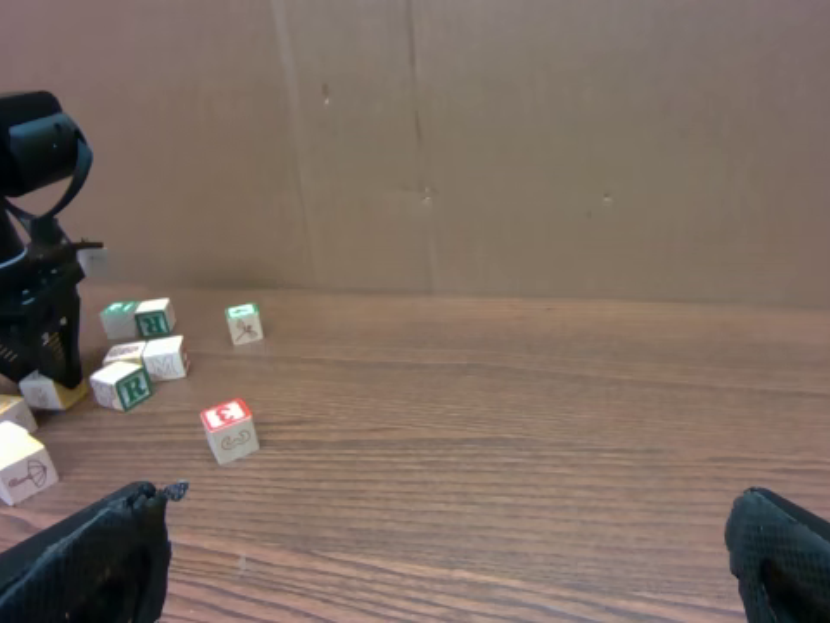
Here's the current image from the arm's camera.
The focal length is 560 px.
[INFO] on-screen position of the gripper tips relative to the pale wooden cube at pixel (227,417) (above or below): below
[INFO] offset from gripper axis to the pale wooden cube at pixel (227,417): left: 168 millimetres and down: 164 millimetres
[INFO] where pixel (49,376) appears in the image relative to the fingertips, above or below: above
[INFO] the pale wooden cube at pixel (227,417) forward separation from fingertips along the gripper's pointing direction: 256 millimetres
